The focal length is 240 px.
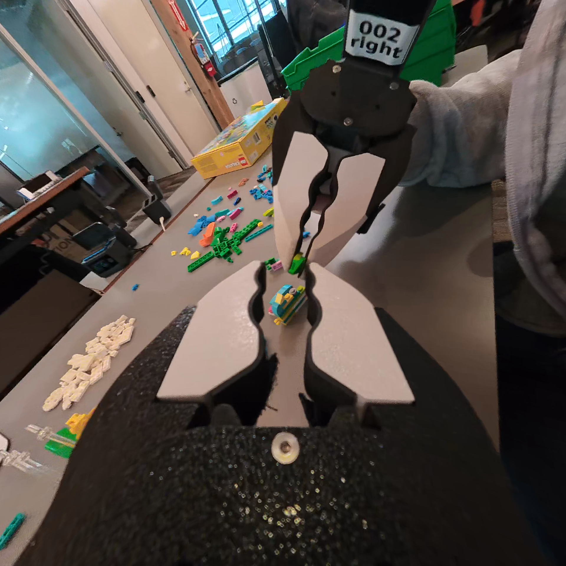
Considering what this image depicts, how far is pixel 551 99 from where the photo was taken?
14.9cm

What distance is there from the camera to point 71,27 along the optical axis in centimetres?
301.4

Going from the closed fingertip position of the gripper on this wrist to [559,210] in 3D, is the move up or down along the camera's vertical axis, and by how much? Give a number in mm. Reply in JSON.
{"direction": "up", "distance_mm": 46}

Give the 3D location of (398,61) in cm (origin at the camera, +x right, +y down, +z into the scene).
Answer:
(7.5, -14.2, 15.3)

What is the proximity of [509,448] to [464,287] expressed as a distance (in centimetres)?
16.3

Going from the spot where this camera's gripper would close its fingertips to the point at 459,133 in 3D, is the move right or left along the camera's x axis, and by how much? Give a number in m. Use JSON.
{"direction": "right", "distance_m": 0.162}

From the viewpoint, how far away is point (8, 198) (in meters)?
1.86

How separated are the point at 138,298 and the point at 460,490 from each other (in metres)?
0.45

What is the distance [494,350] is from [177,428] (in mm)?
185

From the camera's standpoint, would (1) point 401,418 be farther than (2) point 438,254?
No

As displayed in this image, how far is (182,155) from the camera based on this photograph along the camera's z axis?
4209 mm

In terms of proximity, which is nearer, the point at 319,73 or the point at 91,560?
the point at 91,560

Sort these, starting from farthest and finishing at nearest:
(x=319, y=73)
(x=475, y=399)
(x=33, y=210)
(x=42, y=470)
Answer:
1. (x=33, y=210)
2. (x=42, y=470)
3. (x=319, y=73)
4. (x=475, y=399)

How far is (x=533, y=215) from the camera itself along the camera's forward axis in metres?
0.17

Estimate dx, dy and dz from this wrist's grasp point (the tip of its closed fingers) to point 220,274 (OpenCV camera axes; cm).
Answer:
(-9.1, -0.2, 19.7)

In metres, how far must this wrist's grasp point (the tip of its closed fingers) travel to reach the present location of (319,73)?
0.14

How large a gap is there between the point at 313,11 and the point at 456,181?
211.9 cm

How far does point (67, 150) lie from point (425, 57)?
4.26 metres

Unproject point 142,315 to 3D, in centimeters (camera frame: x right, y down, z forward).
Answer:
(-20.9, 4.9, 35.4)

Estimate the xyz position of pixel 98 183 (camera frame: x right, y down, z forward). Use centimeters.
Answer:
(-267.6, -145.0, 345.2)

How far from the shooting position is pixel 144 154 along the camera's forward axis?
4342 millimetres

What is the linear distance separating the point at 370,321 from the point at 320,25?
7.319ft

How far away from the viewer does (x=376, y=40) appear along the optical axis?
0.14 m

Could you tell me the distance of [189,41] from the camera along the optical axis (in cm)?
277.8

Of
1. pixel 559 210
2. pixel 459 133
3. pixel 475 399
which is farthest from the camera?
pixel 459 133

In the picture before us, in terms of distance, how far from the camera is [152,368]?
7.0 cm

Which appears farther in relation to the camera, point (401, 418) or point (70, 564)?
point (401, 418)
